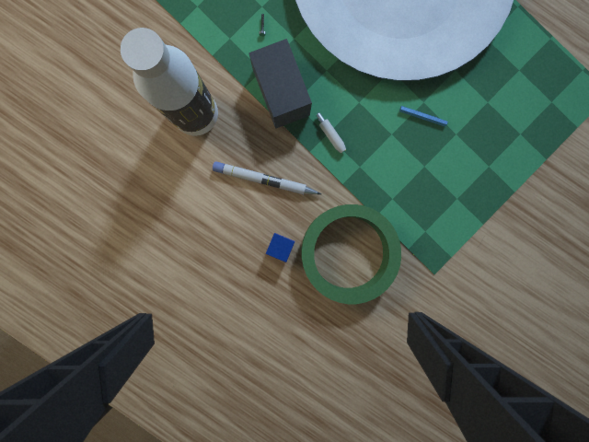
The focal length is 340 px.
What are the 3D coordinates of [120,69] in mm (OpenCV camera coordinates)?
(-189, -164, 374)

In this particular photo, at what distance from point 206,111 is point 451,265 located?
30.0cm

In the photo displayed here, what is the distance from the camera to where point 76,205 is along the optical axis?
0.370 meters

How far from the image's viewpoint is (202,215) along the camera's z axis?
37.1cm

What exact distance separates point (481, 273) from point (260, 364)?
0.257 meters

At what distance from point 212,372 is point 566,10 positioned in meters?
0.552

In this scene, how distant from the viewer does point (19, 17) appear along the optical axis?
0.374 meters

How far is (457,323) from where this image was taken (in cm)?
37.1

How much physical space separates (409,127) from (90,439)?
1228 millimetres

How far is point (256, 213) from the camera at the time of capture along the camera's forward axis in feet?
1.218

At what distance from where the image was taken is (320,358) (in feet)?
1.209

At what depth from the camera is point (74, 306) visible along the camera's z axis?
1.205 ft

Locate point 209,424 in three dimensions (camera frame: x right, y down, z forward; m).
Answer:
(-0.090, 0.216, 0.366)

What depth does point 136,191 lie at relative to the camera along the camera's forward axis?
371 mm
